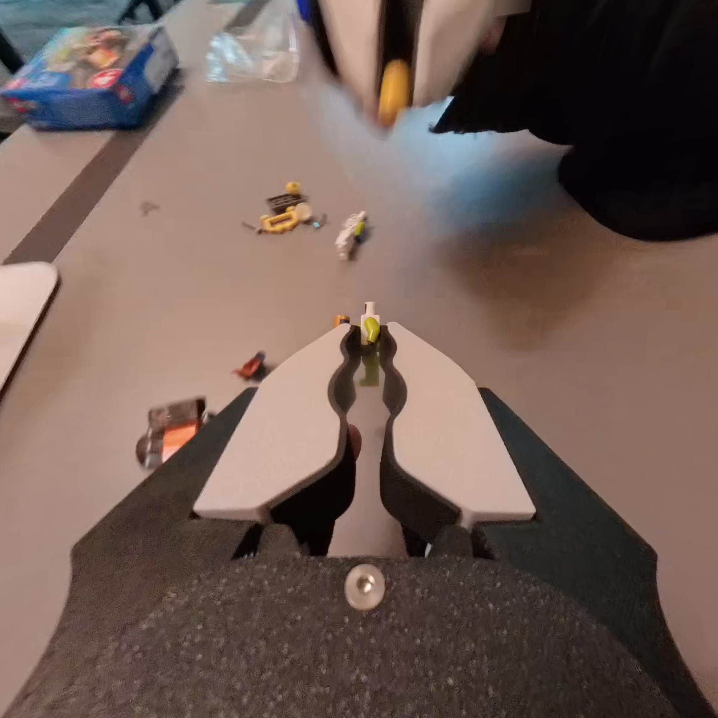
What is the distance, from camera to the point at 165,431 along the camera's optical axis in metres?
0.18

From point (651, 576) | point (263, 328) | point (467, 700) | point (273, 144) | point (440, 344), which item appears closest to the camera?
point (467, 700)

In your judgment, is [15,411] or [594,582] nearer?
[594,582]

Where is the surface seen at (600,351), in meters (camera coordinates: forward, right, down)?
(0.206, 0.152, -0.005)

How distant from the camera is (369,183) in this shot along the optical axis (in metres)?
0.31

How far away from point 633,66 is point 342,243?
0.21 metres

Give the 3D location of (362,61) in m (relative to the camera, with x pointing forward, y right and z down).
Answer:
(0.109, 0.001, -0.097)

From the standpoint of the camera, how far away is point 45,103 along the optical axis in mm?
391

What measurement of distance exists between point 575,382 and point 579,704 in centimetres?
19.2

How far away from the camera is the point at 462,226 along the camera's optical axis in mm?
272

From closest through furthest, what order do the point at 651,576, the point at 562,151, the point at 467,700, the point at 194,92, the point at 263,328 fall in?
1. the point at 467,700
2. the point at 651,576
3. the point at 263,328
4. the point at 562,151
5. the point at 194,92

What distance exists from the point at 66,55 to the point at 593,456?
67.0 centimetres

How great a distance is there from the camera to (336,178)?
0.32 metres

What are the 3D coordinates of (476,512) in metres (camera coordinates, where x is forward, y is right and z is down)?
(0.063, 0.022, 0.029)

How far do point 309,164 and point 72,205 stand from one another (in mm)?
236

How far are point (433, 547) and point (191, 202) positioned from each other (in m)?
0.37

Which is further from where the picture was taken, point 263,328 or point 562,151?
point 562,151

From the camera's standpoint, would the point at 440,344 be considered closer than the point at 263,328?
Yes

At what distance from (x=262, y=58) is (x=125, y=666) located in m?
0.58

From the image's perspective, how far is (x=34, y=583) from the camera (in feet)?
0.58

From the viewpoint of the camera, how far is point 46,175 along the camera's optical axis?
0.37 m

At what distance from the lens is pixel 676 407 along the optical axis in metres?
0.18

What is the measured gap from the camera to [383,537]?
16.9cm
